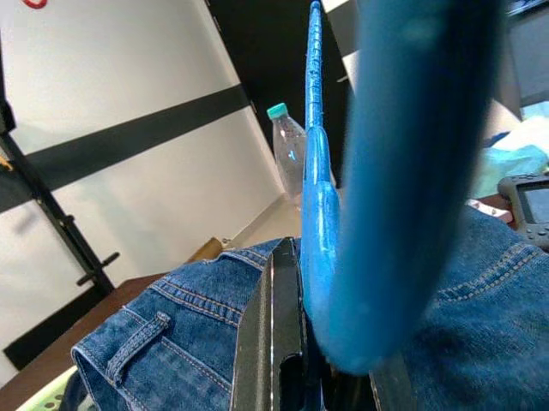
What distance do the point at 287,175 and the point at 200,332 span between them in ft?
1.235

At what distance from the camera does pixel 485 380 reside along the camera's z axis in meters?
0.128

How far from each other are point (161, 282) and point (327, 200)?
0.191m

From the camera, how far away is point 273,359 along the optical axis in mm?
63

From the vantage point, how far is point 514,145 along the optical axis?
38.62 inches

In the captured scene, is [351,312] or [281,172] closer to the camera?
[351,312]

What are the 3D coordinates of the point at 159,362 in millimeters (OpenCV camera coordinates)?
(-68, 97, 203)

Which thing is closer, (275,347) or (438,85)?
(438,85)

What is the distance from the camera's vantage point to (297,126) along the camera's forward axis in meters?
0.534

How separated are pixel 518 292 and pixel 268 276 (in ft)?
0.448

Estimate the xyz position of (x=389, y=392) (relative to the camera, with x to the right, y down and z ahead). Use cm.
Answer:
(2.1, 3.5, 6.2)

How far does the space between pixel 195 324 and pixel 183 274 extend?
0.123ft

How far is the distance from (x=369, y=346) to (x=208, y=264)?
18.1 cm

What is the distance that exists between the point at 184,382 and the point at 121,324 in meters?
0.068

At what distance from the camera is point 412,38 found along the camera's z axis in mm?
32

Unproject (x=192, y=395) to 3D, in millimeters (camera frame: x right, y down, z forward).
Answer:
(-43, 104, 182)

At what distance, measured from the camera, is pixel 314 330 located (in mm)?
67

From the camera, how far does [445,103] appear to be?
1.36 inches

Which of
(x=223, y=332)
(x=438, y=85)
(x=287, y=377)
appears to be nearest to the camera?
(x=438, y=85)

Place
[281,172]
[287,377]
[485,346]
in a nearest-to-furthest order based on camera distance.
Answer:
[287,377]
[485,346]
[281,172]

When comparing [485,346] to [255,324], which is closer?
[255,324]

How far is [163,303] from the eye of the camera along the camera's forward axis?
0.228 meters

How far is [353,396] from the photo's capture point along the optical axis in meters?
0.064
